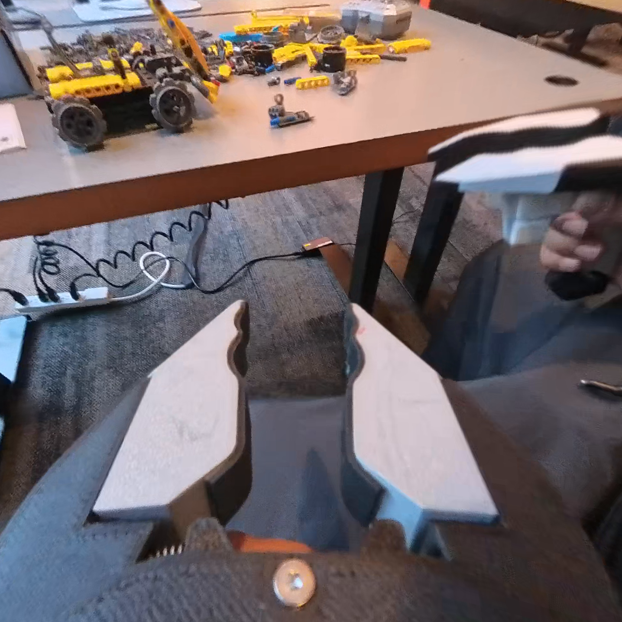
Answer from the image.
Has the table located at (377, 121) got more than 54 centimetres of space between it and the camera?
No

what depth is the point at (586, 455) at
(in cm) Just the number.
19.1

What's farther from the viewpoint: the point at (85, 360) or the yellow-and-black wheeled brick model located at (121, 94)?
point at (85, 360)

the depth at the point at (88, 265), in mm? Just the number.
1251

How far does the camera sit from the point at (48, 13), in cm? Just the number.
70.9

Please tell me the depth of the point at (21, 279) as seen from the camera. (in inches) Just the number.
47.0

